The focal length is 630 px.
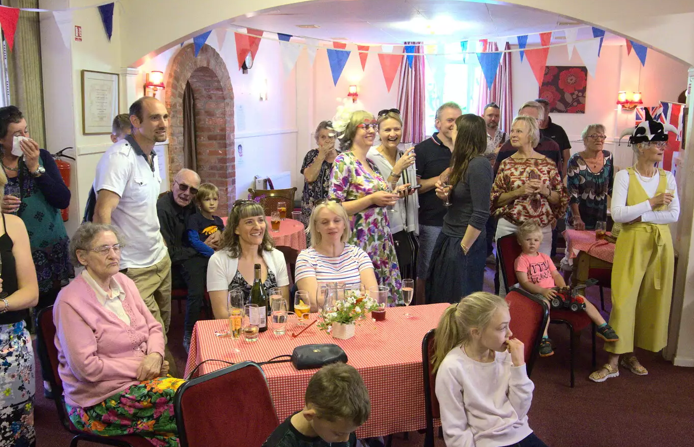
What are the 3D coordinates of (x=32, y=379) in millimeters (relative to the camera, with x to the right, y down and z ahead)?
(-1261, 626, 2534)

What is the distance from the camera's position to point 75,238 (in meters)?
2.62

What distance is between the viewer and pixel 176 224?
14.3 feet

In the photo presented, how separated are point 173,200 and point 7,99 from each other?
1.47 meters

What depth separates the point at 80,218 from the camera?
193 inches

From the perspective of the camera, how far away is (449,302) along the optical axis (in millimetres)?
3846

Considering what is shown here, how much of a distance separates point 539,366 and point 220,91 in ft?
18.2

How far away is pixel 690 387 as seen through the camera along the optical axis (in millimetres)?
4074

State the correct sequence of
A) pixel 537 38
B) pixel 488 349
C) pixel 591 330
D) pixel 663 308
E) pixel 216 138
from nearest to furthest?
pixel 488 349 < pixel 663 308 < pixel 591 330 < pixel 216 138 < pixel 537 38

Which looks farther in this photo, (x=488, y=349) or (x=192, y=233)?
(x=192, y=233)

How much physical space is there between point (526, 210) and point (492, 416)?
2332 millimetres

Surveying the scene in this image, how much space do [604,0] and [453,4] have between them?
87.1 inches

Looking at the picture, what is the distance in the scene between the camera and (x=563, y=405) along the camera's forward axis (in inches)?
150

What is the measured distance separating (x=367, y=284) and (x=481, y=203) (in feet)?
3.15

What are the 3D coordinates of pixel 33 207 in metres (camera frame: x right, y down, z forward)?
(-1.89, -0.10, 3.82)

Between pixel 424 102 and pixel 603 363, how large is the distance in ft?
26.0

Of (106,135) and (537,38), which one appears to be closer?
(106,135)

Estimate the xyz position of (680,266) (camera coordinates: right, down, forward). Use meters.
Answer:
(2.38, 0.31, 4.44)

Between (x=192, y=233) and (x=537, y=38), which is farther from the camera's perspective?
(x=537, y=38)

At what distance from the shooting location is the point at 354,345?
2.64m

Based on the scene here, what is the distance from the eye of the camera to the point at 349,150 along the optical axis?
158 inches

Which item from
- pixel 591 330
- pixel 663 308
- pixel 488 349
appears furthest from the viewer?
pixel 591 330

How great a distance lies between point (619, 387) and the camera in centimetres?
407
